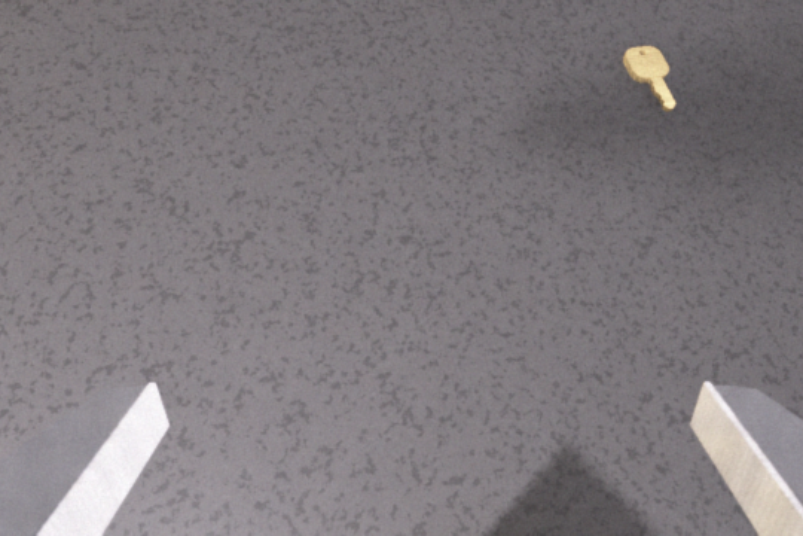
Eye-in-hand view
(1) What planar move lines the claw up with the key located at column 650, row 72, no forward motion?
Solution: Translate 12.6 cm to the right and 2.5 cm up.
(2) In this wrist-cam shot, is the surface at column 479, row 122 on the left or the right side of the fingers?
Solution: Right, I think.
(3) In end-effector terms, how much left/right and up/down until the tool tip points at the surface at column 280, row 115?
Solution: Correction is 7.5 cm to the left and 0.9 cm up.
(4) Hey, is the surface at column 290, row 233 within 27 cm of your fingertips right now? True or false?
Solution: true
